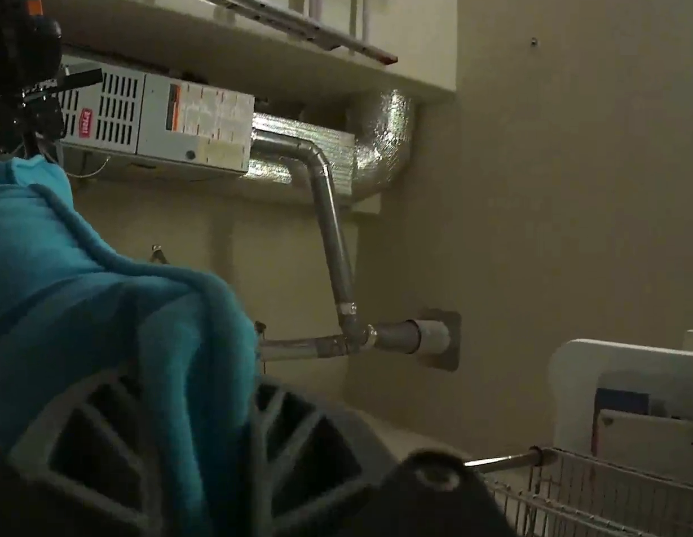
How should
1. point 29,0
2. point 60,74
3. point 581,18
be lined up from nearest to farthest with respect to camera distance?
point 29,0 → point 60,74 → point 581,18

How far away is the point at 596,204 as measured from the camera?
2.33 metres

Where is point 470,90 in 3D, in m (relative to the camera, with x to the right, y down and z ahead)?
(0.653, -0.895, 2.861)

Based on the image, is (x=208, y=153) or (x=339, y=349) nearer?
(x=208, y=153)

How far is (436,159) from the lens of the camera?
9.882ft

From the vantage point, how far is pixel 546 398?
2.43 m

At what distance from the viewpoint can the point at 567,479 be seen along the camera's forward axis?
0.94 m

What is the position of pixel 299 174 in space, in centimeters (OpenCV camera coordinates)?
(-20.0, -44.8, 264.4)

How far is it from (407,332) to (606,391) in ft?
5.94

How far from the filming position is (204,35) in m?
2.25

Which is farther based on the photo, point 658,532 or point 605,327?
point 605,327

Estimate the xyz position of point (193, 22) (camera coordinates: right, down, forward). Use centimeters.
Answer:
(-60.0, -102.6, 212.0)

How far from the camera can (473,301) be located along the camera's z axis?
2.77 m

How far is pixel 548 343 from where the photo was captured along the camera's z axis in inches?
96.63

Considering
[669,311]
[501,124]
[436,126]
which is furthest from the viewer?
[436,126]

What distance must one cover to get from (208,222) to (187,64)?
853 mm

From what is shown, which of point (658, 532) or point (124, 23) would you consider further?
point (124, 23)

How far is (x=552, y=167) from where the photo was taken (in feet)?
8.17

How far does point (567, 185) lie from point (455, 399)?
3.641 ft

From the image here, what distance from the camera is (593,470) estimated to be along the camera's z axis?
0.90 metres

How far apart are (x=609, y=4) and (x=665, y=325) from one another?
1292 mm

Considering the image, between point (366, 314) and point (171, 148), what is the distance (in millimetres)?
1683

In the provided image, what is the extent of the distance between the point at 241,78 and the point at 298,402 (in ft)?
9.53
